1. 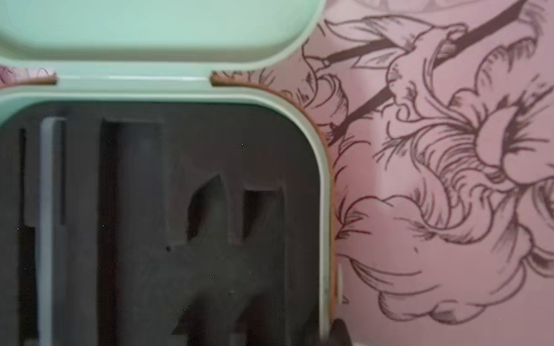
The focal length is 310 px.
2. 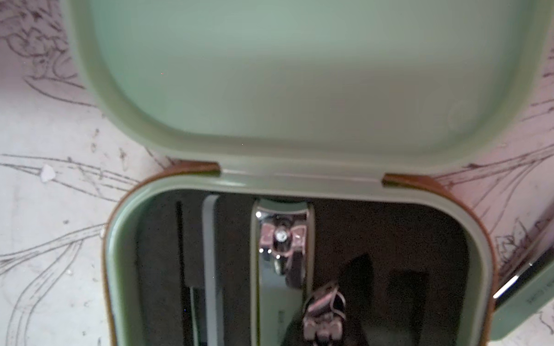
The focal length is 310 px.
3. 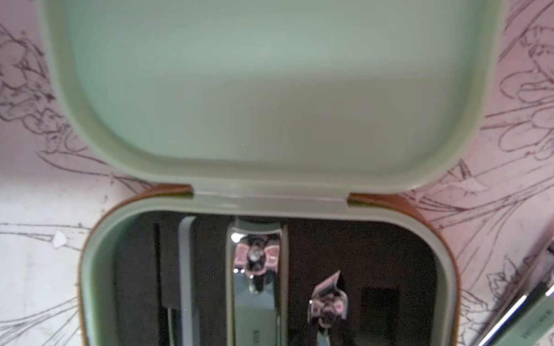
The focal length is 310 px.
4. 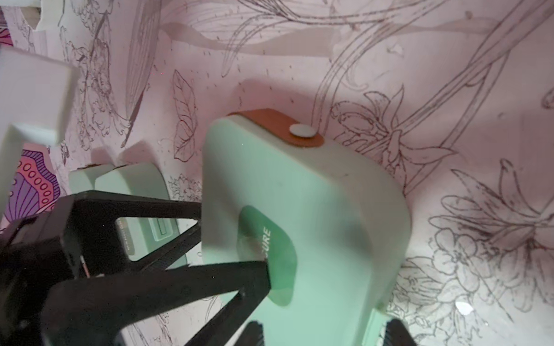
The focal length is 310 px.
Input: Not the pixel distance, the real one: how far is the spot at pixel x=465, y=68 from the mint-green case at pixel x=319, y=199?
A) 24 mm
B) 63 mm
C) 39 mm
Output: B
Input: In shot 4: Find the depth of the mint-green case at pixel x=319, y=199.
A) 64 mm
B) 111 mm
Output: B
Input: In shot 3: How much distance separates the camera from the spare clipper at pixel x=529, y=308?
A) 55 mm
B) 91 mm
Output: B
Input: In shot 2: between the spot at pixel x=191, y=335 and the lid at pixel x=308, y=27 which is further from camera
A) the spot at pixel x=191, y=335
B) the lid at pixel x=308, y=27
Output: A
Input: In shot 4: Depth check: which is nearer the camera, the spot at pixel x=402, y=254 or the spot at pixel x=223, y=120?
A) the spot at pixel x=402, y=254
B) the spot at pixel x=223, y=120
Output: A
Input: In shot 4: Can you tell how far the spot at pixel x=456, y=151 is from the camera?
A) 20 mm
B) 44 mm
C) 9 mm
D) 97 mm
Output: D
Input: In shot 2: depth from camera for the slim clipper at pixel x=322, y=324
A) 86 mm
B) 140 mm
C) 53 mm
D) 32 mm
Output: A
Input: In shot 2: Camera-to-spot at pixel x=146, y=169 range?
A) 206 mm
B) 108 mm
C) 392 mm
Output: B
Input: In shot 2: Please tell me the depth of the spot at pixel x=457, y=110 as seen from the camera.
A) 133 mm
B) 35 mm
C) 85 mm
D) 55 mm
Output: C
